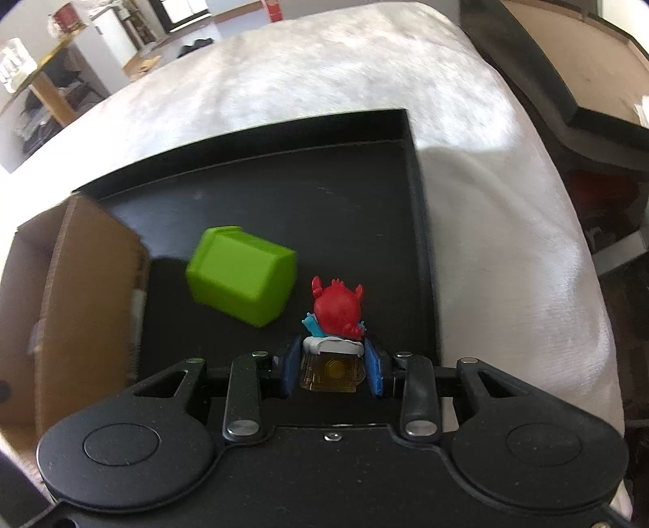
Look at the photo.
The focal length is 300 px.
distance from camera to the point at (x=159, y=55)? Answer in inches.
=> 69.4
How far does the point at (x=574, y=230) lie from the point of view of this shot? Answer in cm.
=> 16.7
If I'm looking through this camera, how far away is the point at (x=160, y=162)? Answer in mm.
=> 245
